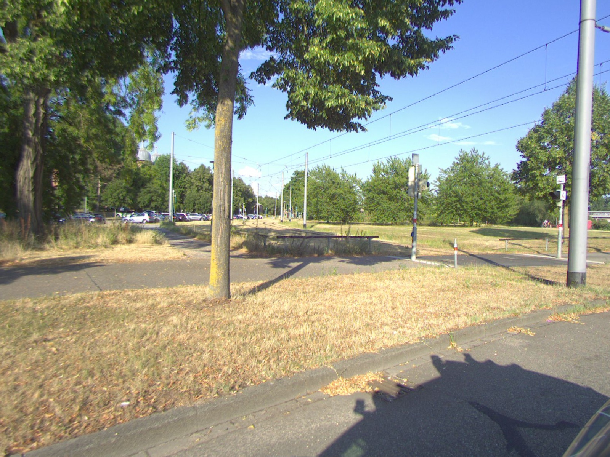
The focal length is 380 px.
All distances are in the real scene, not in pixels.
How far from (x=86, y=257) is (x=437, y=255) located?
1286 centimetres

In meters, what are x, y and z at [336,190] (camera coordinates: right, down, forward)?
(4.41, -5.16, 52.82)

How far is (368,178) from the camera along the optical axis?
5277 centimetres

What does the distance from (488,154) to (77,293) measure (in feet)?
166

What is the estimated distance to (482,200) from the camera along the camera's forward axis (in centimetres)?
4546

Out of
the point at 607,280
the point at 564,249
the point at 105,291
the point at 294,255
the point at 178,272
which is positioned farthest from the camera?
the point at 564,249

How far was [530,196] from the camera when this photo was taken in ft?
76.7

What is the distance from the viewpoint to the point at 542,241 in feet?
74.7

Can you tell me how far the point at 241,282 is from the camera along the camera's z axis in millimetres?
7865

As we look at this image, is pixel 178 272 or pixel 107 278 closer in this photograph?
pixel 107 278

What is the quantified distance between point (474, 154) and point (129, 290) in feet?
162

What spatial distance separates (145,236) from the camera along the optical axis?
15.6m

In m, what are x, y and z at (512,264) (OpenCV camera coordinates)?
(7.23, 1.22, 13.19)

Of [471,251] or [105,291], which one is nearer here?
[105,291]

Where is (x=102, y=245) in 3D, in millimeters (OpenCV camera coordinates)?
(-6771, 538, 12667)

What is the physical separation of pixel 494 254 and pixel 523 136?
952cm

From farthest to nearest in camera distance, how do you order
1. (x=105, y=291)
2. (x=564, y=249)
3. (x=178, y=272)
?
(x=564, y=249) > (x=178, y=272) > (x=105, y=291)

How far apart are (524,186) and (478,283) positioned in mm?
18630

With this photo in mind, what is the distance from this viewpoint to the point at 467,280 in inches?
338

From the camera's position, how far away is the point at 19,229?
10.9 m

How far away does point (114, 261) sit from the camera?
10.0 meters

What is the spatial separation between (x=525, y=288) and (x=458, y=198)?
44.1m

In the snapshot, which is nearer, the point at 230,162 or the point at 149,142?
the point at 230,162
